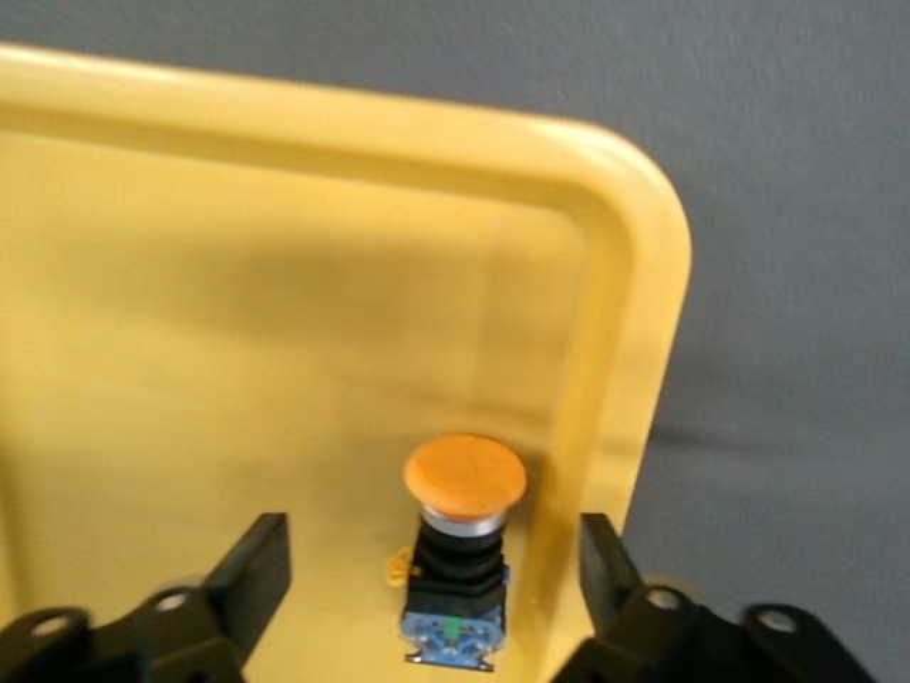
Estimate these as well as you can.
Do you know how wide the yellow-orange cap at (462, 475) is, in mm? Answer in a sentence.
A gripper closing on the yellow-orange cap at (462, 475) needs an opening of about 36 millimetres.
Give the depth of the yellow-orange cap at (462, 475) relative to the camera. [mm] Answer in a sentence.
The z-distance from the camera to the yellow-orange cap at (462, 475) is 173 millimetres.
